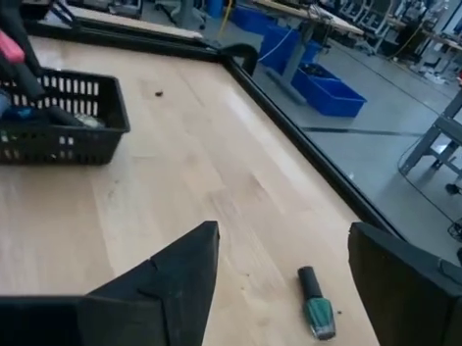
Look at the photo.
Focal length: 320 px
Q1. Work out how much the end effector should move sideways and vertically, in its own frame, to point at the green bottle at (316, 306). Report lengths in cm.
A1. 4.4cm right, 13.7cm down.

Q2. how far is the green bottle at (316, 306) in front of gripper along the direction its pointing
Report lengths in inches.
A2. ~4.5in.

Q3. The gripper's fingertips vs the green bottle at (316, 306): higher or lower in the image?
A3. Higher.

